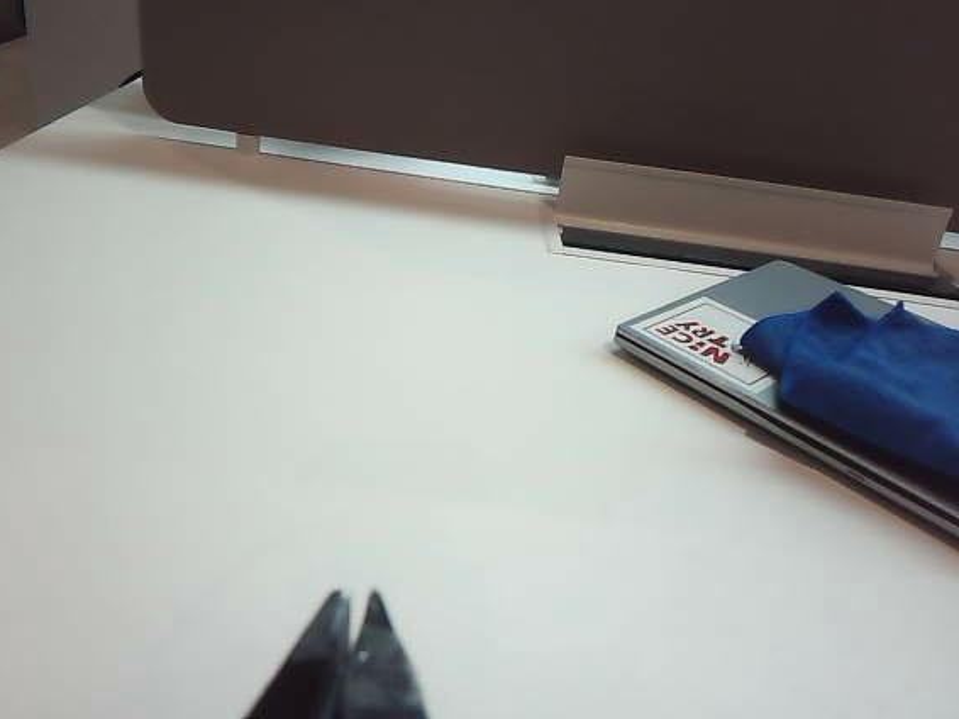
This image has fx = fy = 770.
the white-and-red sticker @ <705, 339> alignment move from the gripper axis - 18cm to the right, 18cm down.
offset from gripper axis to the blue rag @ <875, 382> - 24cm to the right, 15cm down.
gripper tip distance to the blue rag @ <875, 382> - 40cm.
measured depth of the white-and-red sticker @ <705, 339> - 50cm.
